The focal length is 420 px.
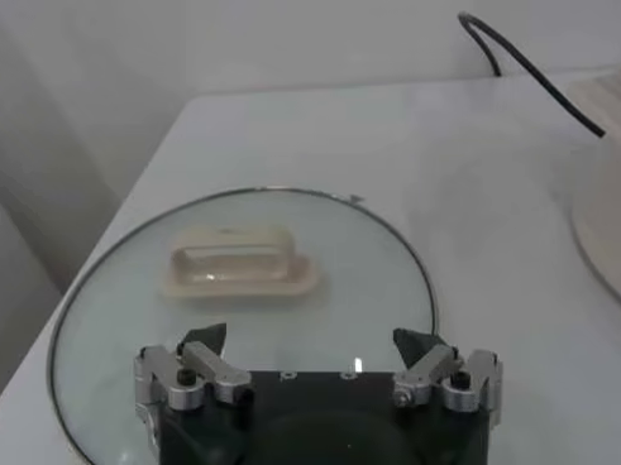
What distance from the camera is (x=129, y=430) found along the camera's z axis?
0.804ft

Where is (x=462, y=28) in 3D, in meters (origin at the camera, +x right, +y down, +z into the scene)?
(0.202, -0.272, 0.564)

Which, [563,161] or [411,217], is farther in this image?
[563,161]

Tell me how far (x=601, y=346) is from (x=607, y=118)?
144mm

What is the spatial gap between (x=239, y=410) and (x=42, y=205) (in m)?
0.796

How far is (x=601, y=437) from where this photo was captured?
0.232 metres

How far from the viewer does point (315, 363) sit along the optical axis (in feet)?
0.905

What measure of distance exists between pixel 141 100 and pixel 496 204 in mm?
524

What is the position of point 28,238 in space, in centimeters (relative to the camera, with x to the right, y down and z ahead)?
(-57.4, 1.2, 81.1)

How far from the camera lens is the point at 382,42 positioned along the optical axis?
57.5 centimetres

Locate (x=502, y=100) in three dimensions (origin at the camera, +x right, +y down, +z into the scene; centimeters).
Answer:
(24.6, -16.9, 54.4)

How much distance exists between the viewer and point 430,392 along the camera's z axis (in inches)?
5.87

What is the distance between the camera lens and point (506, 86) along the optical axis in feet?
1.877

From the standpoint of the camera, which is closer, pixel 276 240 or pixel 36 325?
pixel 276 240

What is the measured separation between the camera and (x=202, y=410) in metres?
0.137

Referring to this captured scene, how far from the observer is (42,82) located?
60.7cm

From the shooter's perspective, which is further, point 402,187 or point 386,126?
point 386,126

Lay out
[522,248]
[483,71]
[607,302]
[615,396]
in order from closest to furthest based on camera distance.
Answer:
[615,396] → [607,302] → [522,248] → [483,71]

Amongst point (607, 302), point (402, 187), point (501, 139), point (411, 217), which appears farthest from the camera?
point (501, 139)

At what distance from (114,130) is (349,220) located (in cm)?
47.9

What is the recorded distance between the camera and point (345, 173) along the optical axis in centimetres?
44.3

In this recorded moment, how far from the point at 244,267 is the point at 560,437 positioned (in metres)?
0.211

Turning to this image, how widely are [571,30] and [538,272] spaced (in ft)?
1.375
